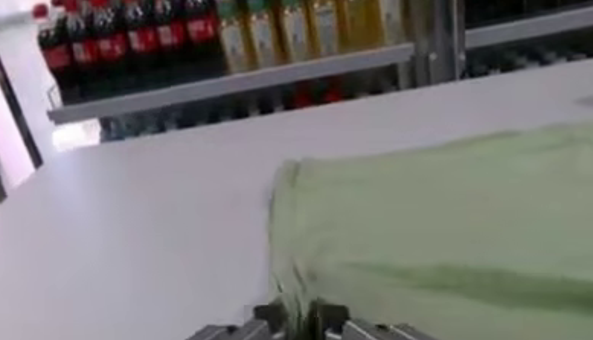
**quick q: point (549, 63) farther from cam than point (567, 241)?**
Yes.

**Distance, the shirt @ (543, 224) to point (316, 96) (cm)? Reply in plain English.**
The shirt @ (543, 224) and point (316, 96) are 98 cm apart.

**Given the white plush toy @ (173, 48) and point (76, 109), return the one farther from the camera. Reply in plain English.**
I can't tell, because I don't see any white plush toy.

